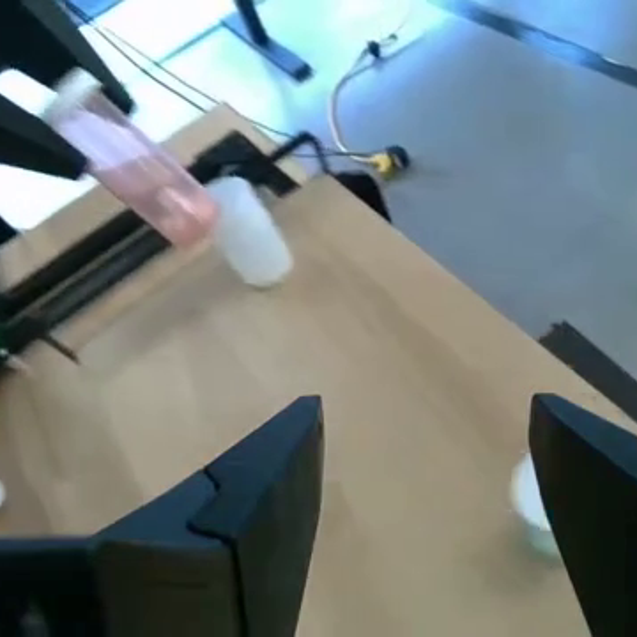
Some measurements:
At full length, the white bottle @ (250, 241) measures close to 6.7 centimetres.
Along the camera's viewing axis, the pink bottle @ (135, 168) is 20.1 centimetres out.
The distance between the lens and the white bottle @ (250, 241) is 31.1 centimetres.
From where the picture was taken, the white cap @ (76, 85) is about 18.5 centimetres away.
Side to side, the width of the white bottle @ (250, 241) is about 3.3 centimetres.
